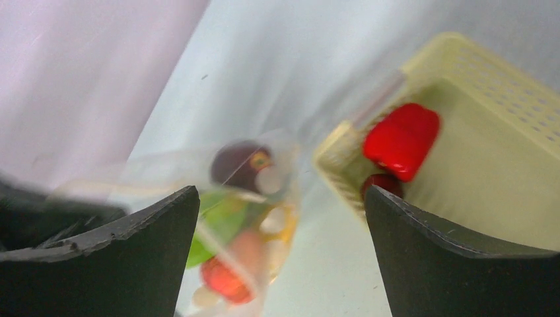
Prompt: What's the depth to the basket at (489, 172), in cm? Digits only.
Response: 32

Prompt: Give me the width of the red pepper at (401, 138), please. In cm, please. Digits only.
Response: 6

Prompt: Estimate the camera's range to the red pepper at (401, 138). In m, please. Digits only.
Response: 0.31

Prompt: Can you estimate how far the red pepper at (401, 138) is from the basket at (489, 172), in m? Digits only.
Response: 0.12

